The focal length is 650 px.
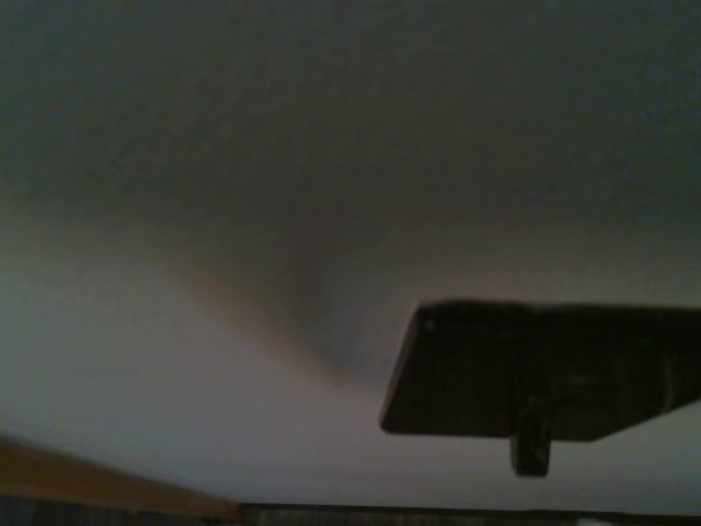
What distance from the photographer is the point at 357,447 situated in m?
0.33

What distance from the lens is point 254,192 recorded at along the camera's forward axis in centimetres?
8.6

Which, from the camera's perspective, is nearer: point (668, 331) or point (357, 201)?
point (357, 201)

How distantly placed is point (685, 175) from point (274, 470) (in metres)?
0.43

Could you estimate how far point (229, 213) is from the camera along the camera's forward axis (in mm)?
91

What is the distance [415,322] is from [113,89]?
0.07 meters

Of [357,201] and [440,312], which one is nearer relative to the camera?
[357,201]

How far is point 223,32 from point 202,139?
0.057 feet

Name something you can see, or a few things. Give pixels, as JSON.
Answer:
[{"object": "light switch", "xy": [548, 367]}]

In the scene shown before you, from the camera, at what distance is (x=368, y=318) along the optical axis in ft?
0.43

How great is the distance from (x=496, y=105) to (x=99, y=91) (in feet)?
0.14

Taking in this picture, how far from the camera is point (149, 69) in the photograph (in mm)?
65

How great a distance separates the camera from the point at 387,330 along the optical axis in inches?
5.47

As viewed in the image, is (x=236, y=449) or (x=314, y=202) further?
(x=236, y=449)

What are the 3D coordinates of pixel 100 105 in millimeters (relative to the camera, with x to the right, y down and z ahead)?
(-28, -17, 71)

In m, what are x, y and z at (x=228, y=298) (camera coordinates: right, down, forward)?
(-0.025, 0.006, 0.124)

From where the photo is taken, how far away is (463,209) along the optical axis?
88mm

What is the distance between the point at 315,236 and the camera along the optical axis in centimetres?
9.7
